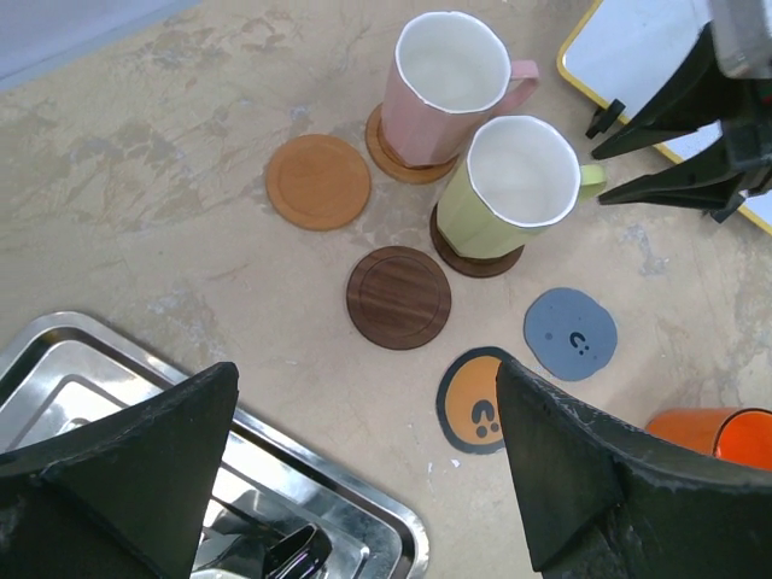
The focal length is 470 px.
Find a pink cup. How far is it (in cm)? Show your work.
Pixel: (451, 72)
Edge pixels: (383, 127), (497, 37)
Size in pixels = sqrt((497 - 383)^2 + (127 - 37)^2) = 145 px
Real size ≈ 10.7 cm
Depth = focal length * real size / size in pixels = 470 * 10.7 / 145 = 34.7 cm
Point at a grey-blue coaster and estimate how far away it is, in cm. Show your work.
Pixel: (569, 331)
Edge pixels: (536, 300), (602, 366)
Size in pixels = sqrt((602 - 536)^2 + (366 - 300)^2) = 93 px
Real size ≈ 8.4 cm
Depth = focal length * real size / size in pixels = 470 * 8.4 / 93 = 42.5 cm
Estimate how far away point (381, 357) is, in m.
0.392
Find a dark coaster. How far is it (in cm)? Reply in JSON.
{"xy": [475, 268], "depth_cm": 41.6}
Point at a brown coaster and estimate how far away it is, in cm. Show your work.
Pixel: (398, 292)
Edge pixels: (346, 297), (450, 297)
Size in pixels = 450 - 346 = 104 px
Real size ≈ 8.9 cm
Depth = focal length * real size / size in pixels = 470 * 8.9 / 104 = 40.2 cm
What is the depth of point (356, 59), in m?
0.448
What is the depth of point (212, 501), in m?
0.348
